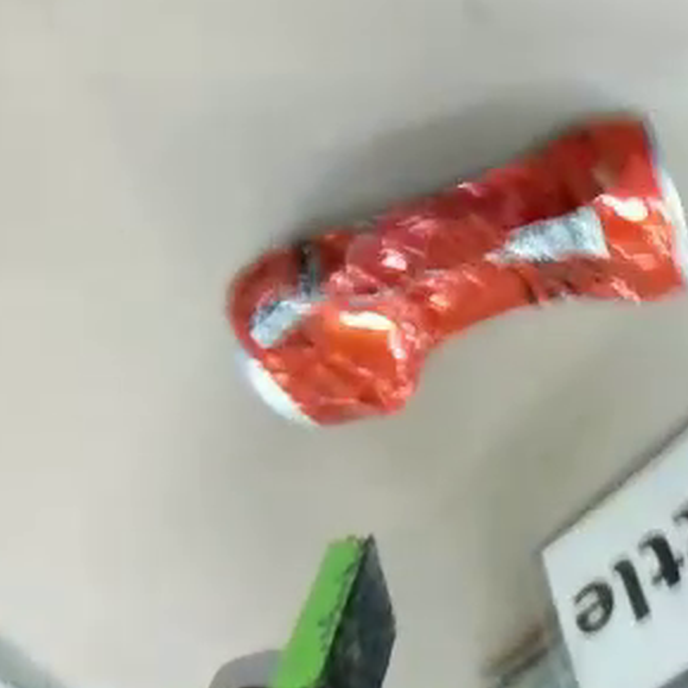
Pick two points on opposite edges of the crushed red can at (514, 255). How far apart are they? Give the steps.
Physical size ≈ 11.9 cm
Edges: (247, 365), (673, 191)
Size in pixels = √((673 − 247)² + (365 − 191)²) = 460 px
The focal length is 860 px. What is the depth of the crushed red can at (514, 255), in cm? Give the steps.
Distance from the camera = focal length × physical size / size in pixels = 860 × 11.9 / 460 = 22.2 cm
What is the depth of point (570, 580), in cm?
26.8
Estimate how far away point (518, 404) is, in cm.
27.5
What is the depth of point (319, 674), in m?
0.105
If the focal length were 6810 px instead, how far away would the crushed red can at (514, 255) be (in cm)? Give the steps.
Distance from the camera = focal length × physical size / size in pixels = 6810 × 11.9 / 460 = 176.2 cm
